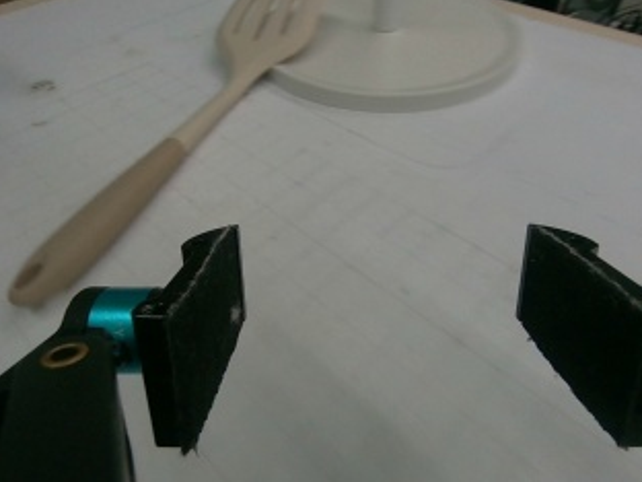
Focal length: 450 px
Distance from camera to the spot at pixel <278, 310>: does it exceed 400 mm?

no

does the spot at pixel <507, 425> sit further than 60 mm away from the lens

yes

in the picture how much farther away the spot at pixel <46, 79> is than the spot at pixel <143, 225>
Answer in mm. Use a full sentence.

The front-to-back separation from the spot at pixel <143, 225> back to the spot at pixel <46, 79> is 115 mm.

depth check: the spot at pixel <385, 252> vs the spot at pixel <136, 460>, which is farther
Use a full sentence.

Checking the spot at pixel <385, 252> against the spot at pixel <136, 460>, the farther from the camera turns out to be the spot at pixel <385, 252>.

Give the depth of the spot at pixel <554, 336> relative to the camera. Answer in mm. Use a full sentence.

Seen from the camera, the spot at pixel <554, 336> lies at a depth of 89 mm.

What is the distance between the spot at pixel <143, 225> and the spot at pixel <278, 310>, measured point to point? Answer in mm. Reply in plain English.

Straight-line distance, the spot at pixel <143, 225> to the spot at pixel <278, 310>: 91 mm.

